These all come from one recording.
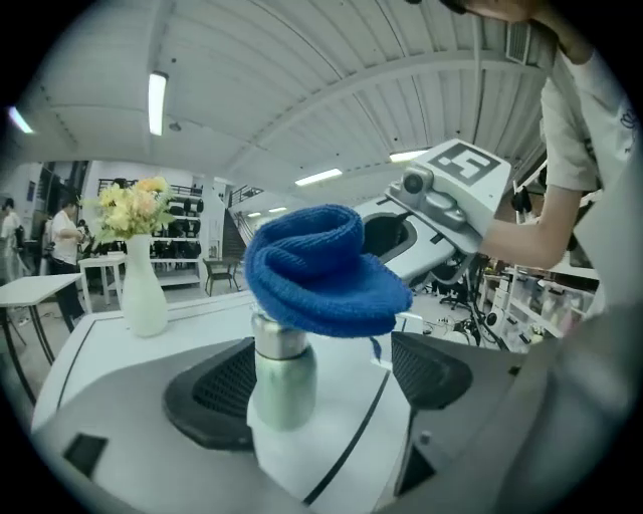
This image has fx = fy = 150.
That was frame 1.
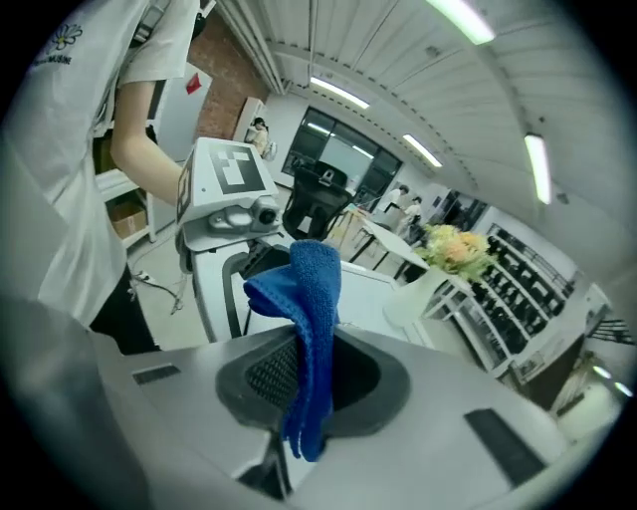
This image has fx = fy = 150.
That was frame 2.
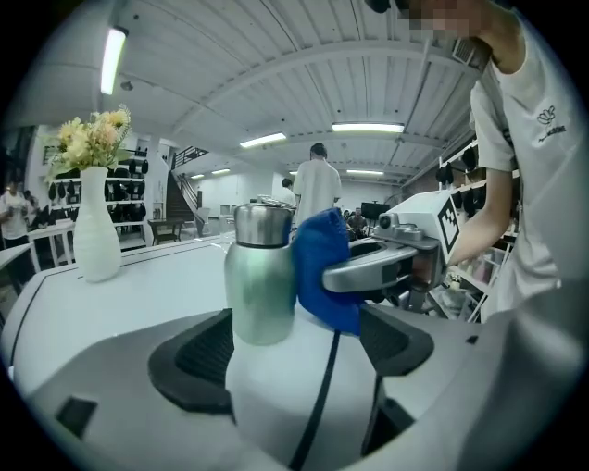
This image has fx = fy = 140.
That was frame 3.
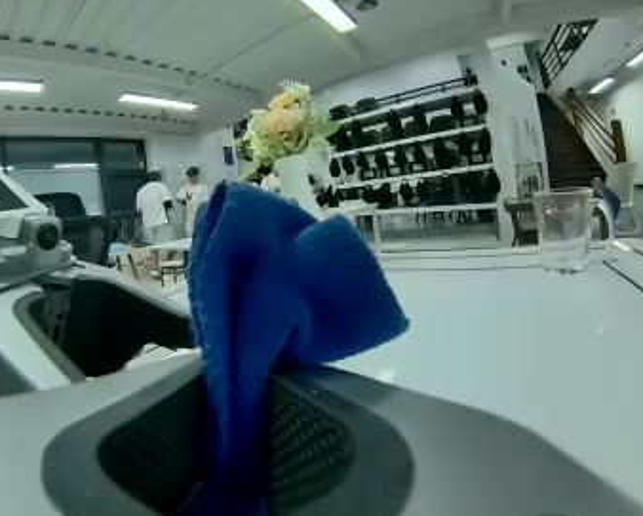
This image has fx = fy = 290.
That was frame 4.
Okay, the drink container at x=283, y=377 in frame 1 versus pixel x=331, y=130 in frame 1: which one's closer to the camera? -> drink container at x=283, y=377 in frame 1
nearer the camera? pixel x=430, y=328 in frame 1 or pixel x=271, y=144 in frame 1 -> pixel x=430, y=328 in frame 1
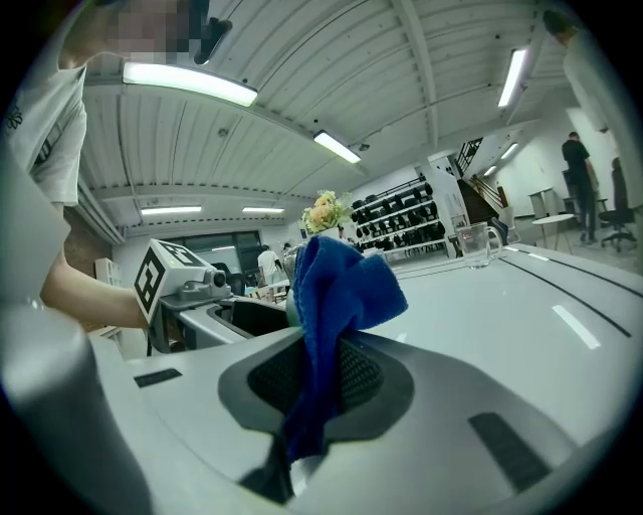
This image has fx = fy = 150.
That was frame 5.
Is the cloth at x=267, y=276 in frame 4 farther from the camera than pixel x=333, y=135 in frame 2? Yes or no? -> No.
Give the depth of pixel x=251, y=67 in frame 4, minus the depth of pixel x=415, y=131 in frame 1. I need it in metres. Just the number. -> 1.63
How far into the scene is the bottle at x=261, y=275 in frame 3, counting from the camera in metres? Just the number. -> 0.11
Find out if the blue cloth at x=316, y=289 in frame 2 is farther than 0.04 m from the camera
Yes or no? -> Yes.
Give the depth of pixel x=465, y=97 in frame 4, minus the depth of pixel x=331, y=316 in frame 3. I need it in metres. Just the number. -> 2.61
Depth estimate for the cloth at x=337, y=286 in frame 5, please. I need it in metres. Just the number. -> 0.09
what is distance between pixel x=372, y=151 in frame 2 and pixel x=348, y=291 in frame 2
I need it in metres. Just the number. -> 5.12
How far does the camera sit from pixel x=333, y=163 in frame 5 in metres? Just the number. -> 3.02
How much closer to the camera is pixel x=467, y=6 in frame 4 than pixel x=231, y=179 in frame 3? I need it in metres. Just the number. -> 2.22
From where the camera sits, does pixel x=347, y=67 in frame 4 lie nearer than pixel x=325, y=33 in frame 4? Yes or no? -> No.
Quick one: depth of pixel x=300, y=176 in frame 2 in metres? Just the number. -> 1.09
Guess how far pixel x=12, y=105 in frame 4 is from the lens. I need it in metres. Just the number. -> 2.02
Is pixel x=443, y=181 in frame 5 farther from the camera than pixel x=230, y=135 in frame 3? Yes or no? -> Yes.
